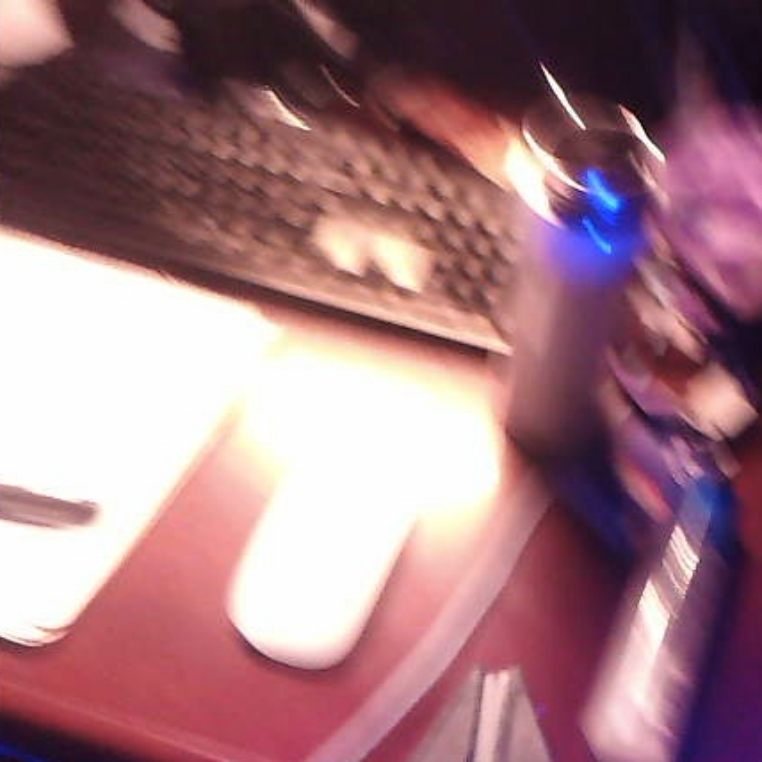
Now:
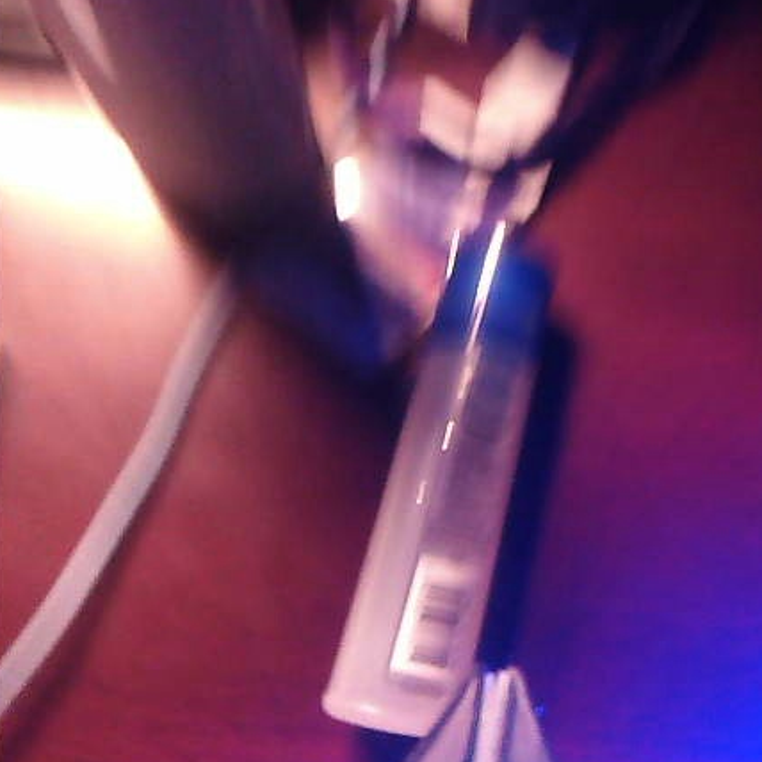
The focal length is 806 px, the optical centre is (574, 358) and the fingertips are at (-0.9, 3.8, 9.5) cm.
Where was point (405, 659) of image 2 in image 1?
[656, 720]
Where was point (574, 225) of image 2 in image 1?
[760, 486]
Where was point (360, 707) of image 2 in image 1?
[627, 743]
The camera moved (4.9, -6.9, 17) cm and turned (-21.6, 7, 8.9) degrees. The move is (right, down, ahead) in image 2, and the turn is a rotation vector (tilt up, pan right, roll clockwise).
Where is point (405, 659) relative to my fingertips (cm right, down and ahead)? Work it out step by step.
Same point in image 1: (656, 720)
Lens distortion: small
Without the rotation = (656, 720) rotated by (21.6, -7, -8.9) degrees = (581, 386)
Shift in y = 386 − 659 = -273 px
Pixels from centre = 386 − 358 = 28 px
Depth = (focal length × move down − pixels from centre × move ahead) / shift = (806 × (-6.9) − 28 × 17) / (-273) = (-5561.4 − 476) / (-273) = -6037.4 / (-273) = 22.1 cm
Right of the camera = (x − centre x) × depth / focal length = (405 − 574) × 22.1 / 806 = -4.6 cm
Down from the camera = (y − centre y) × depth / focal length = (659 − 358) × 22.1 / 806 = 8.3 cm
From the fingertips = (right, down, depth) − fingertips = (-4.6, 8.3, 22.1) − (-0.9, 3.8, 9.5) = (-3.7, 4.5, 12.6) cm
Would the fingertips close on that exact spot? no
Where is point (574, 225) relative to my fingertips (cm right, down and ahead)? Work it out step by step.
Same point in image 1: (760, 486)
Lens distortion: small
Without the rotation = (760, 486) rotated by (21.6, -7, -8.9) degrees = (654, 157)
Shift in x = 654 − 574 = 80 px
Pixels from centre = 654 − 574 = 80 px
Depth = (focal length × move right − pixels from centre × move ahead) / shift = (806 × 4.9 − 80 × 17) / 80 = (3949.4 − 1360) / 80 = 2589.4 / 80 = 32.4 cm
Right of the camera = (x − centre x) × depth / focal length = (574 − 574) × 32.4 / 806 = 0.0 cm
Down from the camera = (y − centre y) × depth / focal length = (225 − 358) × 32.4 / 806 = -5.3 cm
From the fingertips = (right, down, depth) − fingertips = (0.0, -5.3, 32.4) − (-0.9, 3.8, 9.5) = (0.9, -9.1, 22.9) cm
Would the fingertips close on that exact spot? no
